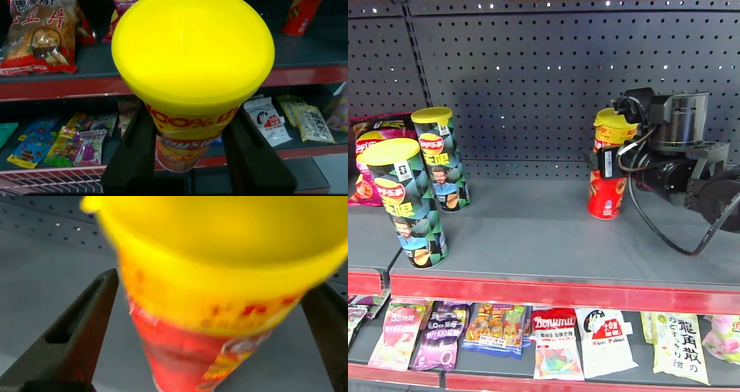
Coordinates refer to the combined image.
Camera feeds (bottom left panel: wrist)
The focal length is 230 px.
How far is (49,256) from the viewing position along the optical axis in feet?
1.074

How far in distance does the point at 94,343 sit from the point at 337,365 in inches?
3.78

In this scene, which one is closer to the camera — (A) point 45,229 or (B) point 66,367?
(B) point 66,367

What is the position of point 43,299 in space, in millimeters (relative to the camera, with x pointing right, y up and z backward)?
(-157, -7, -286)

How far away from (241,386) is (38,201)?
331mm

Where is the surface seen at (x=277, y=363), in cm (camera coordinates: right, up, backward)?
(11.5, -7.7, -24.8)

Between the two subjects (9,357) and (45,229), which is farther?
(45,229)

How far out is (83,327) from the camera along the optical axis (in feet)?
0.284

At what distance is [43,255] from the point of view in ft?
1.075

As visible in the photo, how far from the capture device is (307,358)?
9.93 inches

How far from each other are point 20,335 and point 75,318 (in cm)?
21.5

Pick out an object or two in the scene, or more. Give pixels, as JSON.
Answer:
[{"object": "can", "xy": [202, 346]}]

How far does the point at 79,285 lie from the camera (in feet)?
0.986

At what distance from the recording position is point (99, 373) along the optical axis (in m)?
0.239

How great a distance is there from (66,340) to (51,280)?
25.0cm

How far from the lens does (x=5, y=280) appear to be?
0.986ft

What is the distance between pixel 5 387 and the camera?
66 millimetres

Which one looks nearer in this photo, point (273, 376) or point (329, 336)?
point (329, 336)
